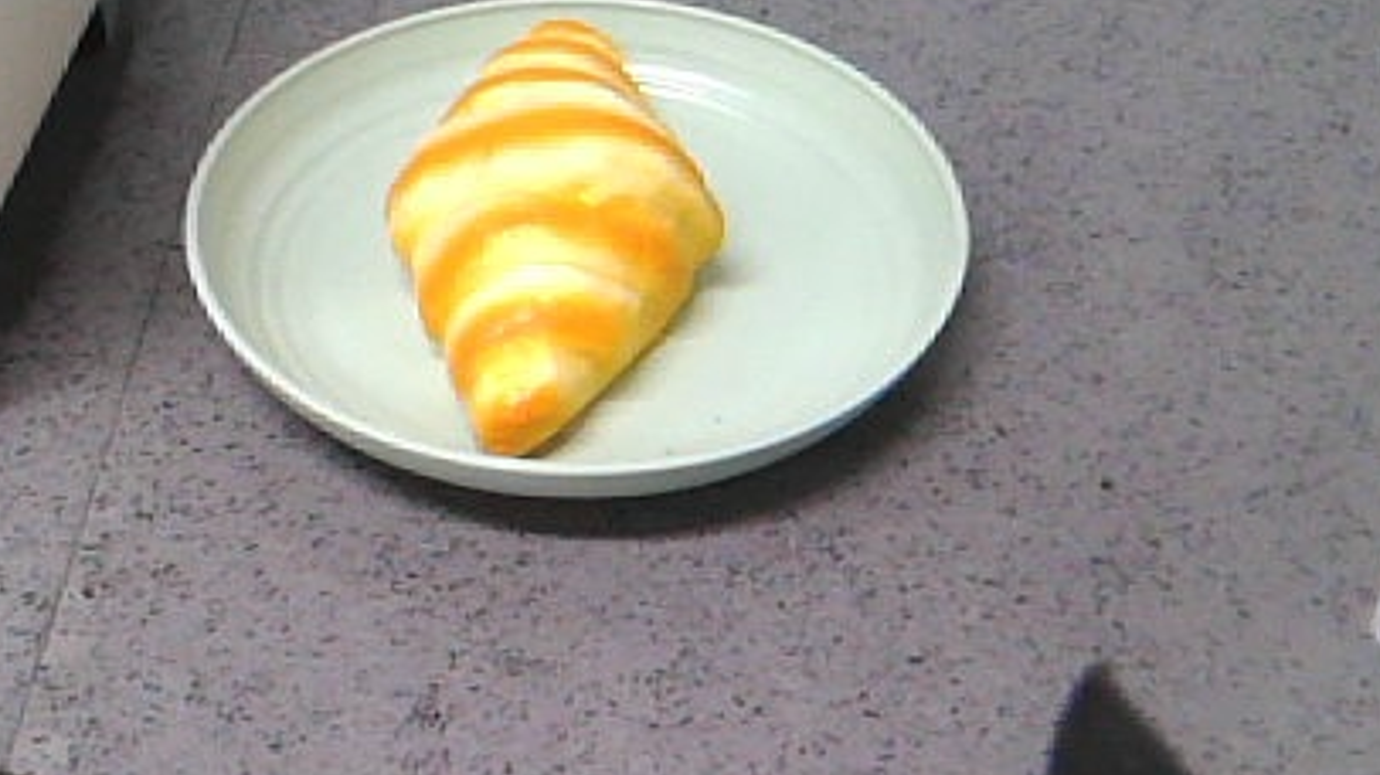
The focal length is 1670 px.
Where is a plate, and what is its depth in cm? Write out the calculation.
Location: (831, 283)
Opposite edges: (185, 248), (967, 248)
Apparent span = 967 - 185 = 782 px
Actual span ≈ 19.3 cm
Depth = focal length * actual span / apparent span = 1670 * 19.3 / 782 = 41.2 cm
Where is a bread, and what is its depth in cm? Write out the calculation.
Location: (552, 209)
Opposite edges: (422, 314), (679, 142)
Apparent span = sqrt((679 - 422)^2 + (314 - 142)^2) = 309 px
Actual span ≈ 7.5 cm
Depth = focal length * actual span / apparent span = 1670 * 7.5 / 309 = 40.5 cm
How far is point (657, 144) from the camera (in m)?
0.41
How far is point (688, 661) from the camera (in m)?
0.35
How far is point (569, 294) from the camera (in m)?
0.39
